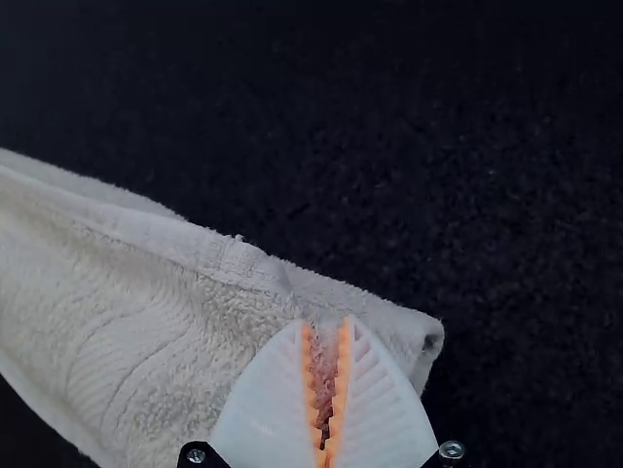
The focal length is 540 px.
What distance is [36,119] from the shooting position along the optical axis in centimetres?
28.3

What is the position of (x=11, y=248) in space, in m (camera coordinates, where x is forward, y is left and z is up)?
(0.159, 0.107, -0.001)

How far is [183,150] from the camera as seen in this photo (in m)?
0.220

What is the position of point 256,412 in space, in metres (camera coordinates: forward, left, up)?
(0.078, 0.009, -0.025)

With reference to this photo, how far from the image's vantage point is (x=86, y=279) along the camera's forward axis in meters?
0.142

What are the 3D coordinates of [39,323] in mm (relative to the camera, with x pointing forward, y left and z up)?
(139, 84, -24)

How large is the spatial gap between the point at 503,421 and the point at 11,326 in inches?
5.94

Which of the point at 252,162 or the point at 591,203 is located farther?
the point at 252,162

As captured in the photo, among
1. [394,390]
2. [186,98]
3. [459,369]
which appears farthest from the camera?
[186,98]

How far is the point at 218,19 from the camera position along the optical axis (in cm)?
26.0

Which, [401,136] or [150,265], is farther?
[401,136]

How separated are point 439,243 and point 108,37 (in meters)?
0.254

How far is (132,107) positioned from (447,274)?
0.580ft

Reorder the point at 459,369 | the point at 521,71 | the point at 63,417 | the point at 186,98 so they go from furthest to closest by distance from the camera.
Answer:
1. the point at 186,98
2. the point at 521,71
3. the point at 459,369
4. the point at 63,417

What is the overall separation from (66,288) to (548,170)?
0.514ft

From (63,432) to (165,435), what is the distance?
0.048 m

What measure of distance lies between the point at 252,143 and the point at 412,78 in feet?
0.222

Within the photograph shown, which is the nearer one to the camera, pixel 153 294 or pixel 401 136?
pixel 153 294

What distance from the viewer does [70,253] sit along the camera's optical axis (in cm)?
14.8

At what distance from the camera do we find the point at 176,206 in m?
0.207

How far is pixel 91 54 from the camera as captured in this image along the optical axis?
29.5cm

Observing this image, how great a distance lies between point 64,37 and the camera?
0.326 m

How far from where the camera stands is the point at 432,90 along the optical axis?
0.192 meters
